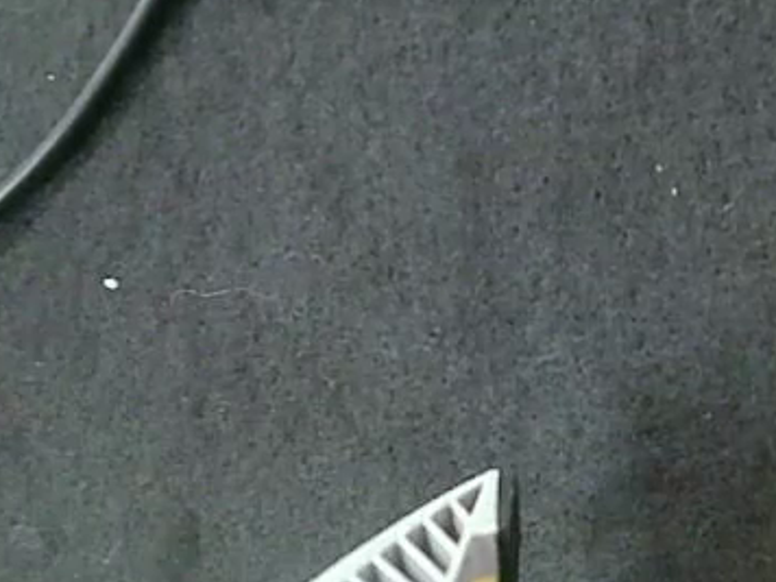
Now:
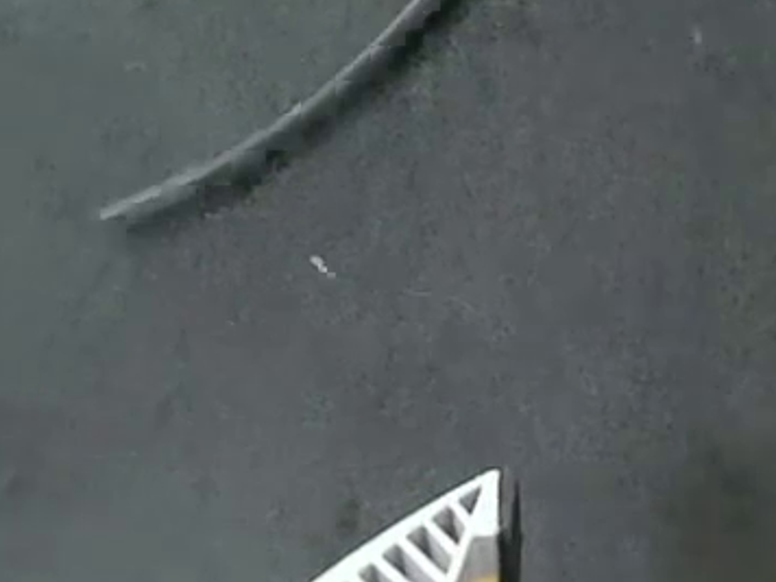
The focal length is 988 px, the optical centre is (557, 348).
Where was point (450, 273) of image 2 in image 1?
[236, 266]
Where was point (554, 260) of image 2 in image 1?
[334, 230]
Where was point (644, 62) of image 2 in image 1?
[381, 7]
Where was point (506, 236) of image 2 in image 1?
[283, 216]
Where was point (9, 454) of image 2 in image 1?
out of view
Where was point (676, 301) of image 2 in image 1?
[458, 247]
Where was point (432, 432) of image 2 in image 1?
[251, 430]
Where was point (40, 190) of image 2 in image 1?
out of view
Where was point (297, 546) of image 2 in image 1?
[145, 571]
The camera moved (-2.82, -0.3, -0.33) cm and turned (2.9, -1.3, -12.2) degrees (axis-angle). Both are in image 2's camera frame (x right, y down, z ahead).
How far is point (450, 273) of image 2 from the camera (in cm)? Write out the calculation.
In image 1: (236, 266)
Lens distortion: small
Corrected for the turn = (236, 266) rotated by (-2.9, 1.3, 12.2) degrees = (281, 253)
Shift in x = 281 - 450 = -169 px
Pixels from centre = 281 - 557 = -276 px
Depth = (focal length * move right - pixels from centre * move ahead) / shift = (988 * (-2.82) - (-276) * (-0.33)) / (-169) = (-2786.16 - 91.08) / (-169) = -2877.24 / (-169) = 17.0 cm
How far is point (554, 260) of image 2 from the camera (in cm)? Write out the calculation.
In image 1: (334, 230)
Lens distortion: small
Corrected for the turn = (334, 230) rotated by (-2.9, 1.3, 12.2) degrees = (383, 239)
Shift in x = 383 - 554 = -171 px
Pixels from centre = 383 - 557 = -174 px
Depth = (focal length * move right - pixels from centre * move ahead) / shift = (988 * (-2.82) - (-174) * (-0.33)) / (-171) = (-2786.16 - 57.42) / (-171) = -2843.58 / (-171) = 16.6 cm
